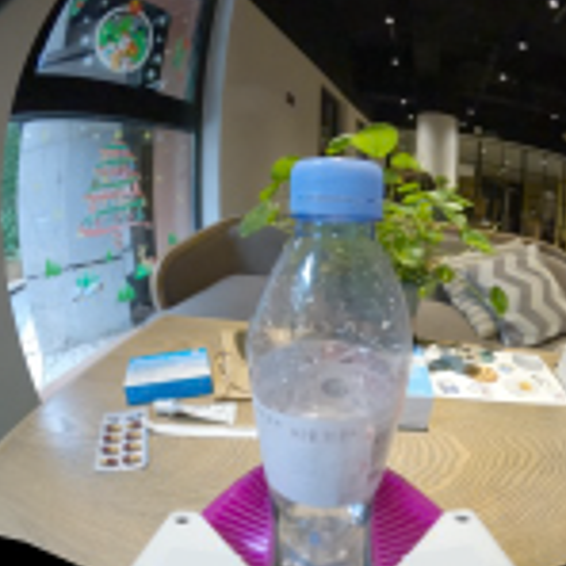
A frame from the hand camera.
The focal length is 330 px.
the wooden tabletop at (544, 464) camera distance ... 20.5 cm.
depth reading for pixel (204, 208) ... 177.5 cm.
deeper of pixel (479, 296) and pixel (108, 445) ... Pixel (479, 296).
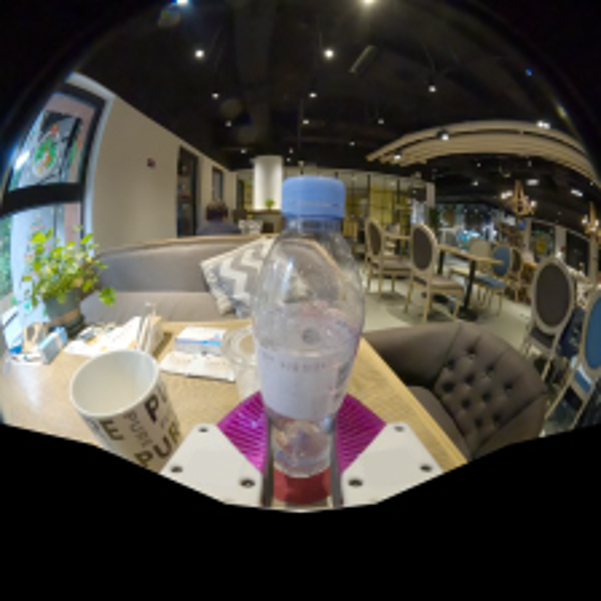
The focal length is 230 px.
pixel (105, 283) camera distance ... 121.3 cm.
depth reading for pixel (143, 256) ... 124.9 cm.
deeper of pixel (199, 334) and pixel (417, 173) ... Pixel (417, 173).
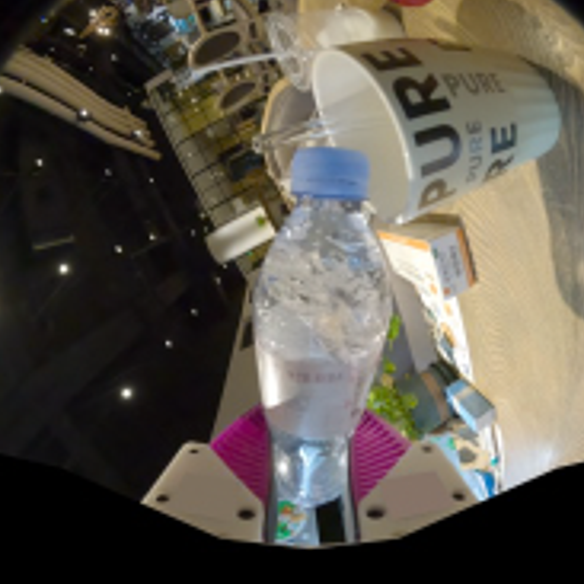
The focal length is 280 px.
the paper cup at (432, 138) camera distance ... 7.3 cm.
depth reading for pixel (224, 212) ... 596.2 cm.
deeper of pixel (493, 473) and pixel (209, 180) ... Pixel (209, 180).
